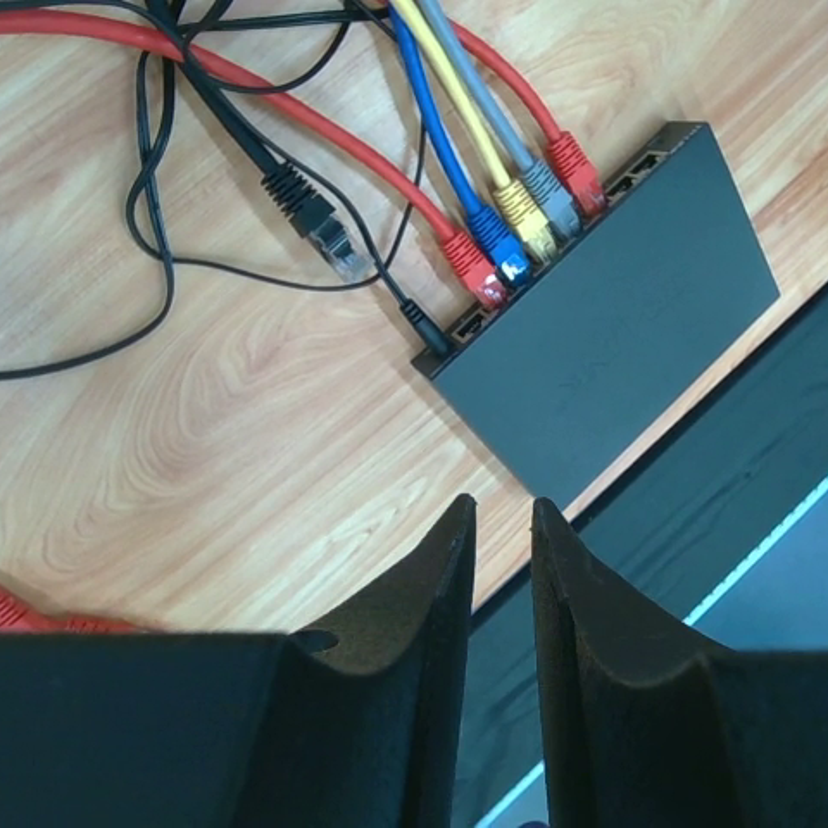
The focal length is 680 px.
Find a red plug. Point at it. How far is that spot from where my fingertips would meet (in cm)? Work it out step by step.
Where the fingertips would meet: at (501, 511), depth ≈ 14.9 cm
Red plug: at (573, 168), depth ≈ 26.8 cm
Forward = object depth − fingertip depth = 26.8 − 14.9 = 11.9 cm
Right of the fingertips ≈ 2.8 cm
Down from the fingertips ≈ -12.1 cm
Straight-line distance = √(forward² + right² + down²) = √(11.9² + 2.8² + (-12.1)²) = 17.2 cm
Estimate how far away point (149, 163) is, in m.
0.216
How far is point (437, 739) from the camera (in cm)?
6.8
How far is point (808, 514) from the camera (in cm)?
44.7
